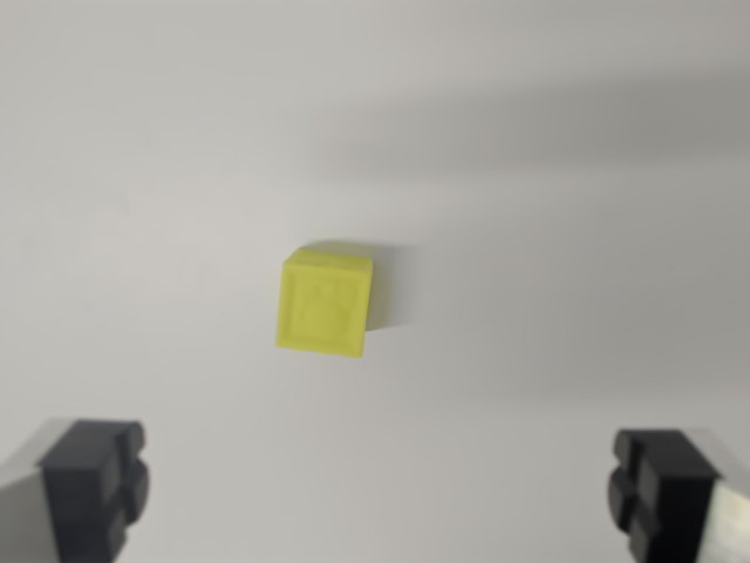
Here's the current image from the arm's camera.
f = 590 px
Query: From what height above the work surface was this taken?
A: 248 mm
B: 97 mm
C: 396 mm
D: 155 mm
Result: C
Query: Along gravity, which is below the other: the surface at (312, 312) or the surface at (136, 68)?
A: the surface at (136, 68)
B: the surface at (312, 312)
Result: A
